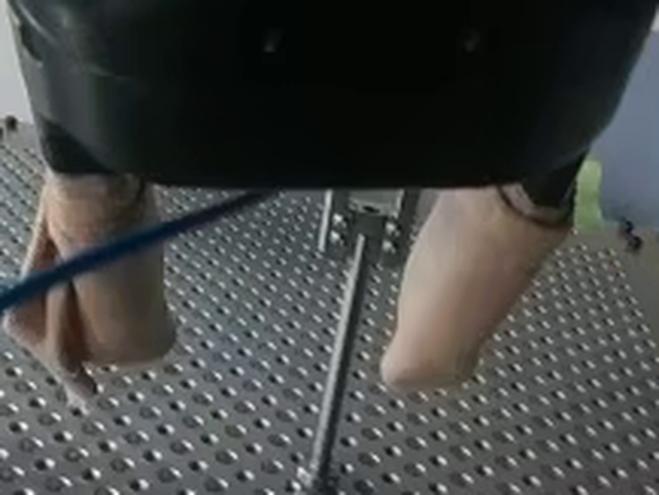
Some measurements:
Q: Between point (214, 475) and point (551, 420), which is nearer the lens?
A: point (214, 475)
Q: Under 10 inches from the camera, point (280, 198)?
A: No.
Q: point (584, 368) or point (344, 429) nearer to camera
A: point (344, 429)
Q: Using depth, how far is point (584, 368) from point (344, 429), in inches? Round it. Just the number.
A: 6
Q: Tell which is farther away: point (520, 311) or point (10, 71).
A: point (10, 71)
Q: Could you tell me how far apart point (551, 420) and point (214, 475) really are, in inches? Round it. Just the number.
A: 7
